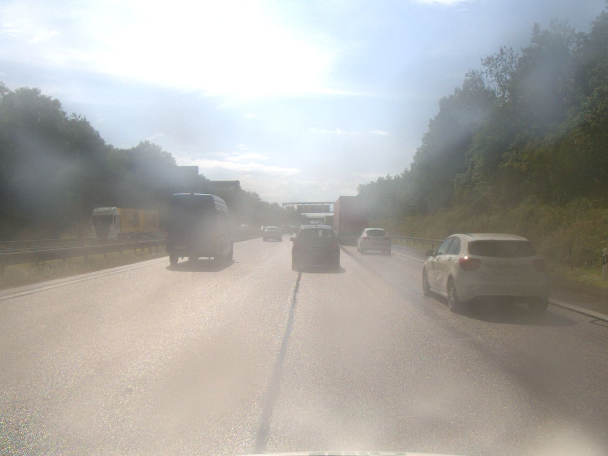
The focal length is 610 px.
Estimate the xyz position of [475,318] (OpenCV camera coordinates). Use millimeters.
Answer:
(2952, 1484, 10482)

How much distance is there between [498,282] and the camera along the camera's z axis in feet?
33.9

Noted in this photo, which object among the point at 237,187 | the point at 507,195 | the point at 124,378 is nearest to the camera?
the point at 124,378

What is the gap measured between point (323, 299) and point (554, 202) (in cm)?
3042

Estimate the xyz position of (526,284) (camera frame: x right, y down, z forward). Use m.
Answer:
(3.76, 0.91, 10.27)

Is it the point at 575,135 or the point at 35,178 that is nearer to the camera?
the point at 575,135

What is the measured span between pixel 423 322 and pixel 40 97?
8017cm

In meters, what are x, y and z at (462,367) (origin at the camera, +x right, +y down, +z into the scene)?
(1.74, 1.47, 6.71)

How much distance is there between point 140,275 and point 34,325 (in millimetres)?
9426

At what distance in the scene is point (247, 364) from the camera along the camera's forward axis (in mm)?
6971

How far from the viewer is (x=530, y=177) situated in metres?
41.7

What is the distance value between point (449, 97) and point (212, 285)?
65.4 meters

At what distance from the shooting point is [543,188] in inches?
1695

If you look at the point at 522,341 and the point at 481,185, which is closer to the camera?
the point at 522,341

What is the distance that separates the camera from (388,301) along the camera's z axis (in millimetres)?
12878

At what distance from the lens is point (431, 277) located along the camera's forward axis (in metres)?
13.5

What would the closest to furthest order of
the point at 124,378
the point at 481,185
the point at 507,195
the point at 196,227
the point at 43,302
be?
the point at 124,378 < the point at 43,302 < the point at 196,227 < the point at 507,195 < the point at 481,185

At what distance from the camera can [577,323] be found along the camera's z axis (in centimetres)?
988

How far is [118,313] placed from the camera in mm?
10791

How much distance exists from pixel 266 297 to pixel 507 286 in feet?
17.9

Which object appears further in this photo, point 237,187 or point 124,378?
point 237,187

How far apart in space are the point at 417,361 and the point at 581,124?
88.3 feet

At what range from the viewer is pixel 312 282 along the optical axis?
17342 mm
